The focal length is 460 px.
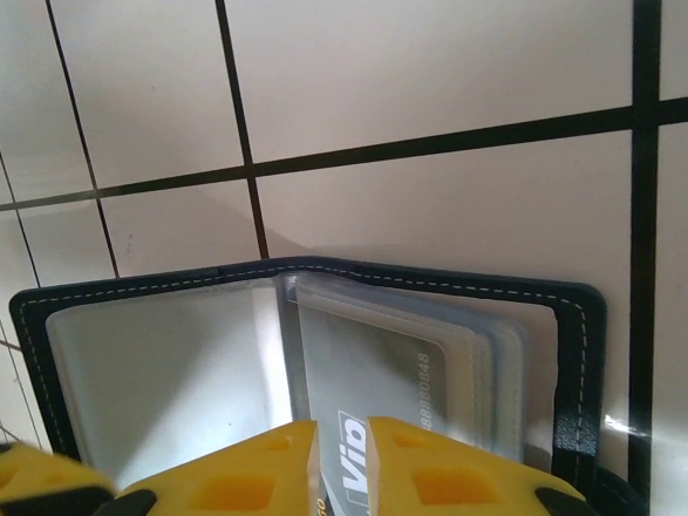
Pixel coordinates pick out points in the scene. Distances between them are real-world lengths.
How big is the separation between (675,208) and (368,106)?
6.5 centimetres

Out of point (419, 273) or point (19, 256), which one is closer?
point (419, 273)

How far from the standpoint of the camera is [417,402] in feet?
0.36

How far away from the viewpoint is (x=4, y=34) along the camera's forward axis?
213mm

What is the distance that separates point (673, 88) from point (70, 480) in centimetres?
13.9

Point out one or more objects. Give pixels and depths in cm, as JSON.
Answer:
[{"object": "dark navy case", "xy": [579, 360], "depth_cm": 9.4}, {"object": "grey credit card", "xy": [403, 378], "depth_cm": 11.0}]

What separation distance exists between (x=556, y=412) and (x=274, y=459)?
64mm

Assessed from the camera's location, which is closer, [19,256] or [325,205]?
[325,205]

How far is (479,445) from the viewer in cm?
10.1

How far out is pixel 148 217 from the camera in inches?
7.06

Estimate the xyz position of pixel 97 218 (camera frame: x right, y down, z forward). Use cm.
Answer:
(-11.1, -1.8, 20.5)

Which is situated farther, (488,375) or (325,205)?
(325,205)

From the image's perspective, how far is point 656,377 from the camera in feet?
0.29

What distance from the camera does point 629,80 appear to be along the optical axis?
80 millimetres

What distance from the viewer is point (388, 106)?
108 mm

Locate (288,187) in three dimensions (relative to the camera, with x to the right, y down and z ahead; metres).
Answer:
(-0.016, -0.020, 0.132)

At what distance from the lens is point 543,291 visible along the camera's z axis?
0.10m

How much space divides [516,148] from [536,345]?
1.66 inches
